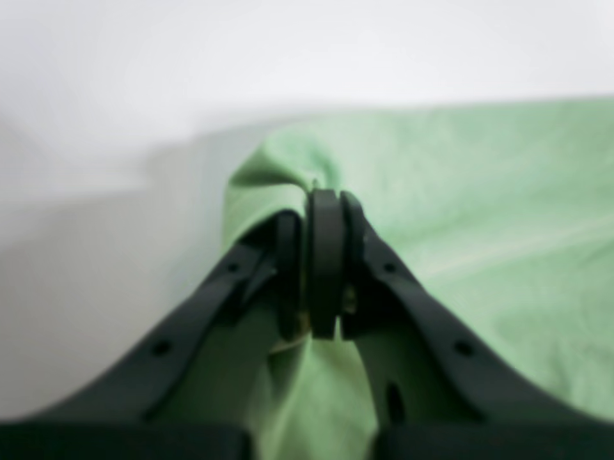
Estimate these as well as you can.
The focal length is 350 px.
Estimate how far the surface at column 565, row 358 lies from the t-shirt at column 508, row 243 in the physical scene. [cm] 5.6 cm
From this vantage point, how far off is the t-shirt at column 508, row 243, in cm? 15.0 cm
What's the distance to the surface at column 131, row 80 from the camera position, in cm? 13.5 cm
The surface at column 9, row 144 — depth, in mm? 129 mm
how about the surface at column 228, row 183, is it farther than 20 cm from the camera nope
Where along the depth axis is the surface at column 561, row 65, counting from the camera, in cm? 16.4 cm
